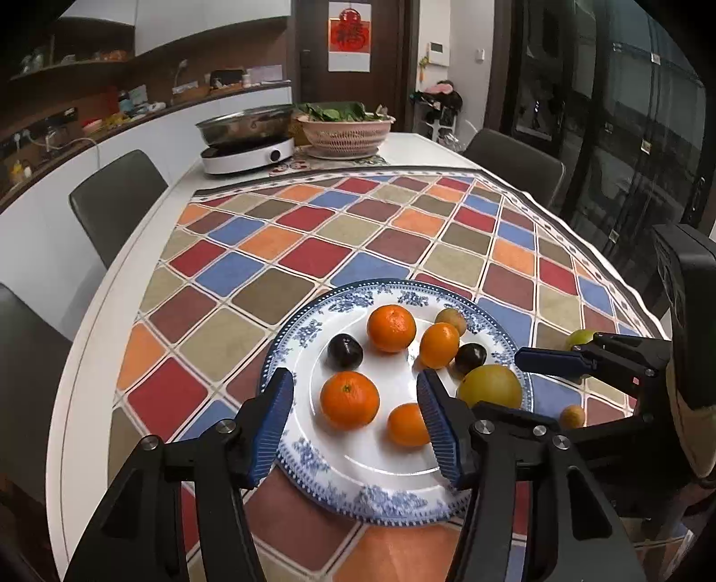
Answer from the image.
The depth of the blue-and-white plate at [367, 501] is 139mm.
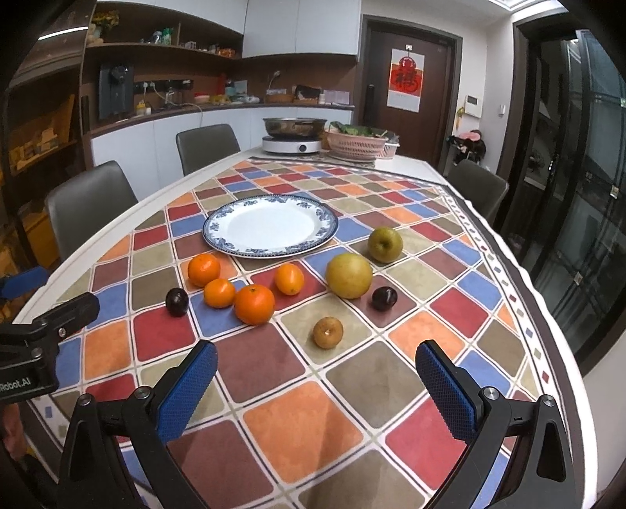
The depth of the yellow pear at [349, 275] is 242mm.
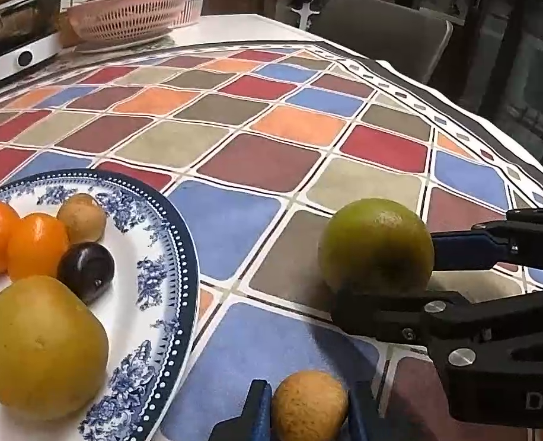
The depth of the large yellow pear at [40, 350] is 88mm.
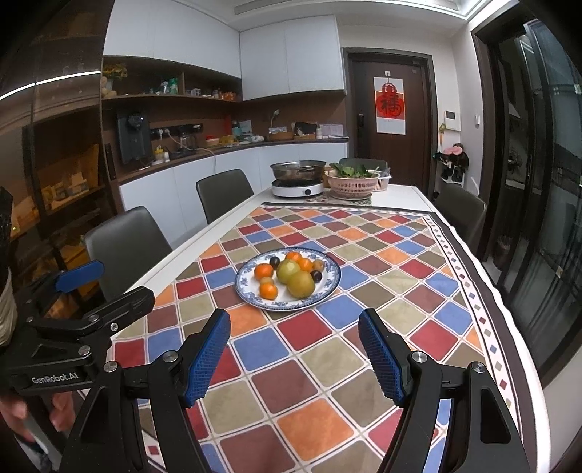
The depth of the blue-and-white plate at [333, 280] is 437mm.
